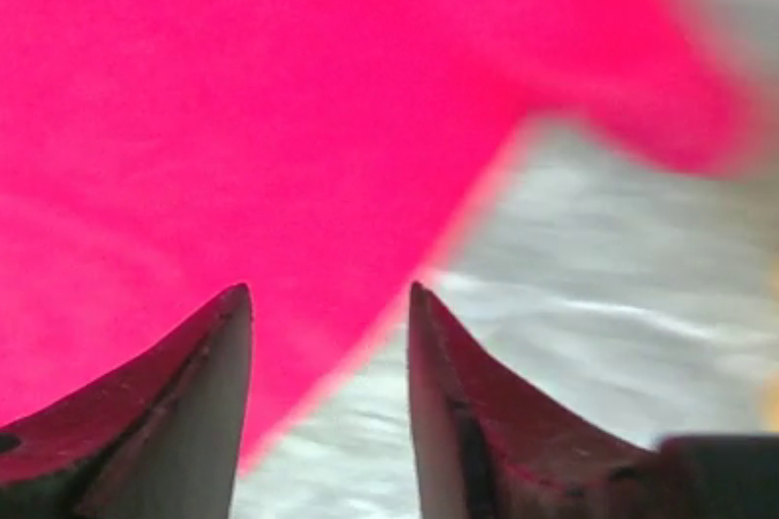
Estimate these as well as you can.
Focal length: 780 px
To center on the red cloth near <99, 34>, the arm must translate left.
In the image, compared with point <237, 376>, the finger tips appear higher.
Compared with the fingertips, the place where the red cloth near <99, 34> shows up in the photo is higher.
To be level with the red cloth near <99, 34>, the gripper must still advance 9 centimetres.
